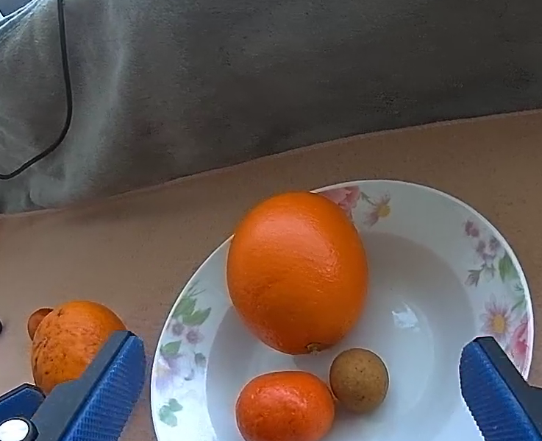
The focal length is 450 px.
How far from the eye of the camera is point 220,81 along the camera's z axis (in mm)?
265

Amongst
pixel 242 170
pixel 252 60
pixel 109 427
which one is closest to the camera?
pixel 109 427

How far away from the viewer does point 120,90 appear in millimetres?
281

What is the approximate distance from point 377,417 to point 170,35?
0.746 feet

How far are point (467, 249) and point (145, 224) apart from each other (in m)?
0.26

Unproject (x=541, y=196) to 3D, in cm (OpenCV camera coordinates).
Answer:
(14.1, -1.2, 20.7)

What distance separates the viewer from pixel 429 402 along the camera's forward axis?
16.9cm

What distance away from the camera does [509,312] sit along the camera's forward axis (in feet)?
0.52

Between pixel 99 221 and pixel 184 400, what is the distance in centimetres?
23.8

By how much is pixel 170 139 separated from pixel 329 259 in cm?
17.3

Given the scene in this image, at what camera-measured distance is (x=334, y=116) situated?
279 millimetres

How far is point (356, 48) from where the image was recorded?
0.769 feet

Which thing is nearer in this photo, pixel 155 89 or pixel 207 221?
pixel 155 89

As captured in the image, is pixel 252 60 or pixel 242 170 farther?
pixel 242 170

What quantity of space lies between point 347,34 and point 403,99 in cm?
5.6

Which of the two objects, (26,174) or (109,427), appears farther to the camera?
(26,174)

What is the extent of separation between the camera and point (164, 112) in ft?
0.94

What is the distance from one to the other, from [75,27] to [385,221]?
0.781 feet

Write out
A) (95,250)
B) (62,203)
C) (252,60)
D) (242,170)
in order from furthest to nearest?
(62,203)
(95,250)
(242,170)
(252,60)

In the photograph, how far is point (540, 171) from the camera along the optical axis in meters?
0.21

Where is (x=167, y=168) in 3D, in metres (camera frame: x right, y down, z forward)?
(-0.079, -0.040, 0.338)

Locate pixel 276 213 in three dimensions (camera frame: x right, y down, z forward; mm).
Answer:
(2, -3, 200)

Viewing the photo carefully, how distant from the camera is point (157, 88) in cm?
27.4
